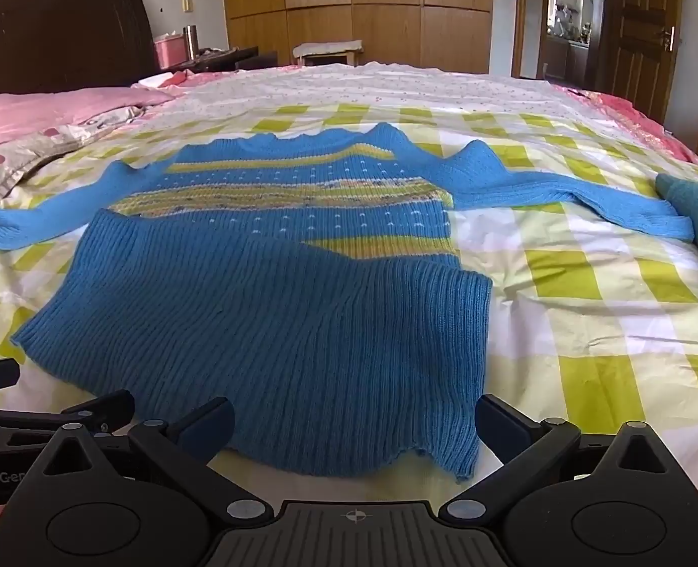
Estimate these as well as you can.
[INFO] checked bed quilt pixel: (x=583, y=313)
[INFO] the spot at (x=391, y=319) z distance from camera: 0.199 m
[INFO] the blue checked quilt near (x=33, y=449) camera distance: No blue checked quilt in this image
